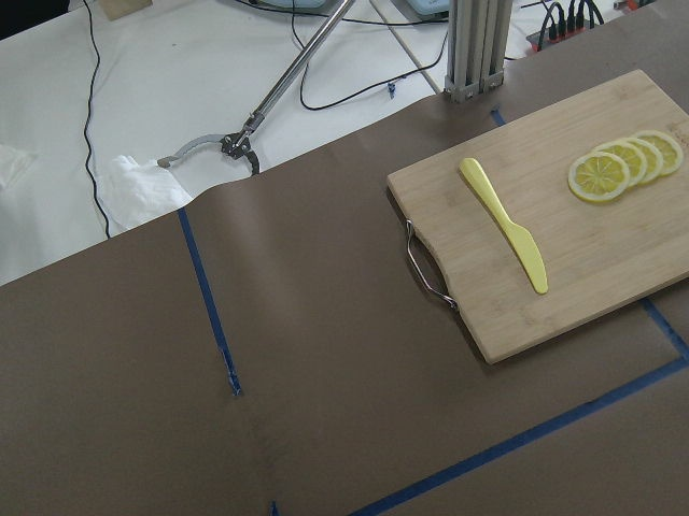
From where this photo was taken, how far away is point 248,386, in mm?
510
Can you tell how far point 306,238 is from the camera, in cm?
57.9
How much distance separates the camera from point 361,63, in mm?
854
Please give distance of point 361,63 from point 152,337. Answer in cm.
57.0
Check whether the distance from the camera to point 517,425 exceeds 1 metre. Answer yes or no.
no
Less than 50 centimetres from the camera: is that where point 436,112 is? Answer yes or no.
no
